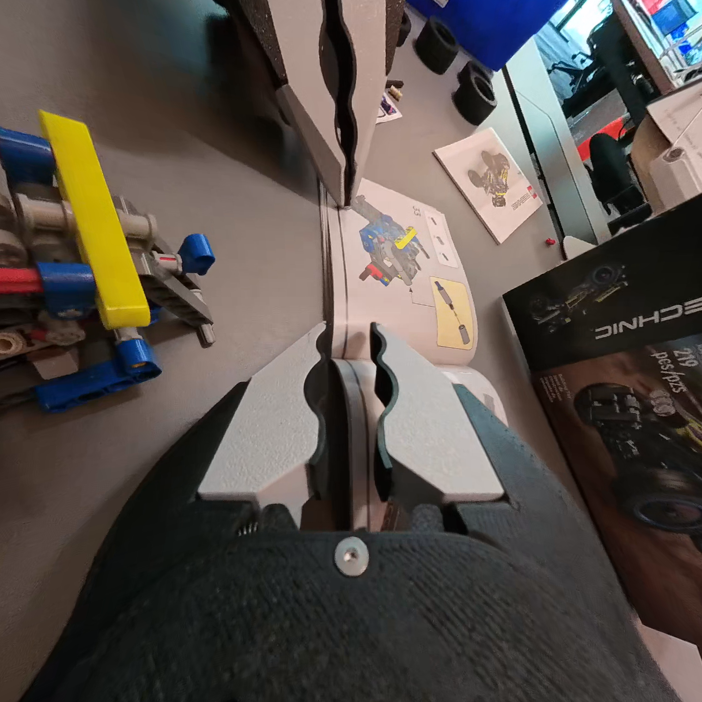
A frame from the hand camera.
Query: Pixel column 247, row 407 or pixel column 302, row 163, farther from camera? Return JSON.
Result: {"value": "pixel column 302, row 163"}
Query: What depth would a depth sensor at the camera report for pixel column 524, row 582 (centimetres)? Return JSON.
Result: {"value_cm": 4.7}
Query: Tell me how far into the scene pixel column 73, row 597 sits, measured from the camera. Measure in centimetres. Return JSON.
Result: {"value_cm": 9.0}
